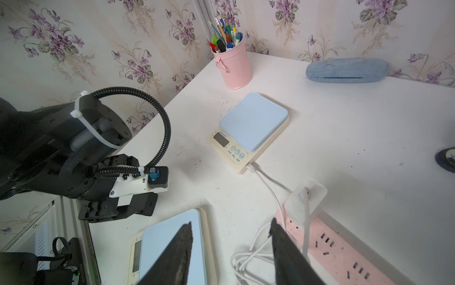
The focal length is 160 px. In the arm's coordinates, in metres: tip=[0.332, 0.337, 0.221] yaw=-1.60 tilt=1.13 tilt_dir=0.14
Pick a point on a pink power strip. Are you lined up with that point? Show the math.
Pink power strip: at (340, 259)
Spot straight below the gripper: (273, 255)
Gap right in the picture ≈ 0.088 m
Gap up in the picture ≈ -0.005 m
Picture right, in the arm's axes = (cos(yaw), sin(yaw)) = (cos(-1.60), sin(-1.60)) = (-0.029, -1.000)
Picture up, in the arm's axes = (-sin(yaw), cos(yaw)) = (1.000, -0.029)
Move = gap right × picture right + gap up × picture up = 0.088 × (-0.029, -1.000) + (-0.005) × (1.000, -0.029) = (-0.008, -0.088) m
New position = tip + move = (0.332, 0.337) + (-0.008, -0.088) = (0.324, 0.249) m
Length of the move = √((-0.008)² + (-0.088)²) = 0.088 m
Lined up (within 0.02 m)? 0.088 ≥ 0.02, so no
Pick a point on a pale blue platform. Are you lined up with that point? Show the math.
Pale blue platform: at (252, 121)
Spot straight below the gripper: (273, 255)
Gap right in the picture ≈ -0.008 m
Gap up in the picture ≈ 0.241 m
Picture right, in the arm's axes = (cos(yaw), sin(yaw)) = (cos(-1.60), sin(-1.60)) = (-0.029, -1.000)
Picture up, in the arm's axes = (-sin(yaw), cos(yaw)) = (1.000, -0.029)
Move = gap right × picture right + gap up × picture up = -0.008 × (-0.029, -1.000) + 0.241 × (1.000, -0.029) = (0.241, 0.001) m
New position = tip + move = (0.332, 0.337) + (0.241, 0.001) = (0.573, 0.338) m
Length of the move = √(0.241² + 0.001²) = 0.241 m
Lined up (within 0.02 m)? 0.241 ≥ 0.02, so no
